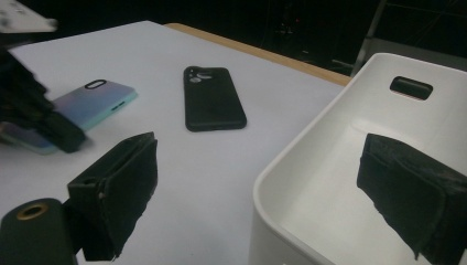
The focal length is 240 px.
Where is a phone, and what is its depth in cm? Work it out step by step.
Location: (213, 99)
Opposite edges: (184, 99), (238, 97)
Size in the image = sqrt((238 - 184)^2 + (99 - 97)^2) = 54 px
Real size: about 7.6 cm
Distance from the camera = focal length * real size / size in the image = 240 * 7.6 / 54 = 33.8 cm
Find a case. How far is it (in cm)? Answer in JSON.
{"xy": [96, 99], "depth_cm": 33.3}
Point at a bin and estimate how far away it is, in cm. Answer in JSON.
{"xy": [340, 166], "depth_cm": 25.8}
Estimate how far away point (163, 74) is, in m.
0.41
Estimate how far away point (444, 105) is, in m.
0.26
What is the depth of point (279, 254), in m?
0.10
